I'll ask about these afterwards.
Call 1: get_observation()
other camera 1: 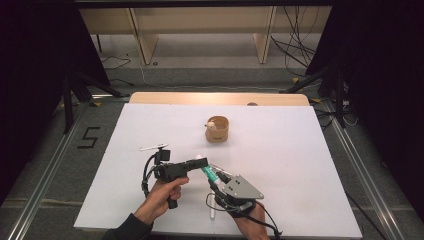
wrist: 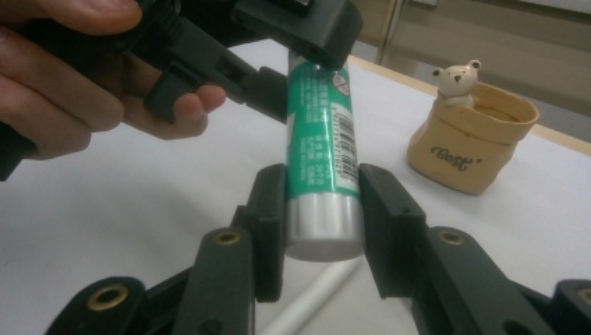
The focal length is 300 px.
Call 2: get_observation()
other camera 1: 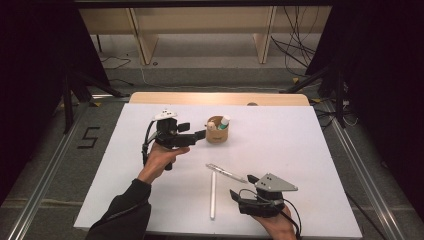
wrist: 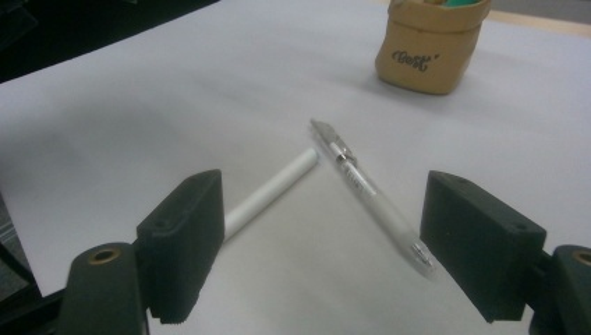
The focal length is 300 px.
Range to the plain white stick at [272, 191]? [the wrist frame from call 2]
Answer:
around 20.3 centimetres
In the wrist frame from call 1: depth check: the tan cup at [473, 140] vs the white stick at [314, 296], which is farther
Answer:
the tan cup
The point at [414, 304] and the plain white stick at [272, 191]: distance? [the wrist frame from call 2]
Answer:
around 10.5 centimetres
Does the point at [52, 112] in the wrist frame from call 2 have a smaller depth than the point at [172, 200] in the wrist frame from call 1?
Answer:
no
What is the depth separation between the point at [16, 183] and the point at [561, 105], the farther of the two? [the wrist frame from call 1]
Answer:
around 105.0 centimetres
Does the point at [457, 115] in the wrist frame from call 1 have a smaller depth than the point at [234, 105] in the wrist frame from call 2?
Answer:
yes
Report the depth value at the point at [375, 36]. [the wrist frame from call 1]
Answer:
around 169.5 centimetres
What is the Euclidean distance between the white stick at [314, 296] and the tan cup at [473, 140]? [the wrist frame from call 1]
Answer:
around 17.6 centimetres
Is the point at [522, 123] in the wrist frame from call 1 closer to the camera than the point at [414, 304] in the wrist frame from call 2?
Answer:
no
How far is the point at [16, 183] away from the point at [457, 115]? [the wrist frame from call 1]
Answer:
around 34.9 centimetres
